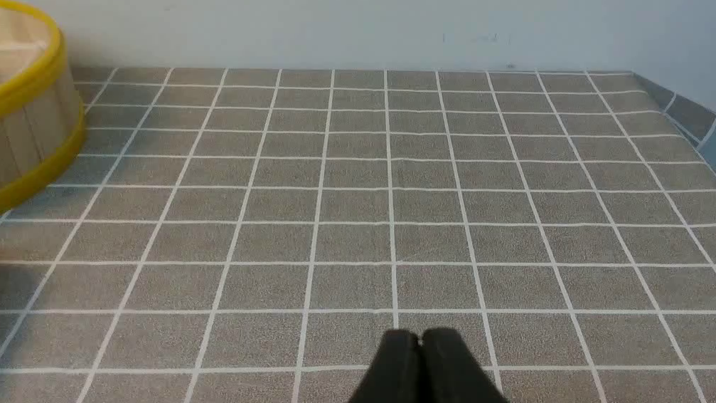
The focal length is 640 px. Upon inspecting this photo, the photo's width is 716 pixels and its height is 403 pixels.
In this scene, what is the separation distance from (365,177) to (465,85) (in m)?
0.171

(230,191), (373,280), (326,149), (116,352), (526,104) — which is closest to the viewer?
(116,352)

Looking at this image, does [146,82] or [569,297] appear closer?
[569,297]

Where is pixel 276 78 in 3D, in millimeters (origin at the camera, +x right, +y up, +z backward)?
(-73, 110, -589)

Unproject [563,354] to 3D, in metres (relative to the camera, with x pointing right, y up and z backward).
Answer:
(0.103, -0.077, -0.317)

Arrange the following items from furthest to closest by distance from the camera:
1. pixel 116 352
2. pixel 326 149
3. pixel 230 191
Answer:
pixel 326 149
pixel 230 191
pixel 116 352

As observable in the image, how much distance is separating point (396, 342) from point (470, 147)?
391mm

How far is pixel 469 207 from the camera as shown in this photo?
422 millimetres

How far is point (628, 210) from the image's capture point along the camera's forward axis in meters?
0.415

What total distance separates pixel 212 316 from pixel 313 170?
0.491ft

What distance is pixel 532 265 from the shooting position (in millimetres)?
374

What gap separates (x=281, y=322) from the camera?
34.2 cm

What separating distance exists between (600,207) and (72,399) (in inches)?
12.72

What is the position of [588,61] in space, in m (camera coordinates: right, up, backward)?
(0.213, 0.130, -0.588)

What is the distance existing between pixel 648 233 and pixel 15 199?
39.4cm

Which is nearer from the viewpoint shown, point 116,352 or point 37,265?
point 116,352

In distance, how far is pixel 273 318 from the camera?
0.345 m

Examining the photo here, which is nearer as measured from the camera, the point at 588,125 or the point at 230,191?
the point at 230,191

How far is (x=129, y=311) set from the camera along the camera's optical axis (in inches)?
13.81

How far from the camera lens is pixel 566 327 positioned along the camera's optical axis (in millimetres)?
332

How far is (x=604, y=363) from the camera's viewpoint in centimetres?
31.2

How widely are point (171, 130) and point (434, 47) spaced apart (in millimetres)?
241

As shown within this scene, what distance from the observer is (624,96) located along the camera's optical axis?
547 mm
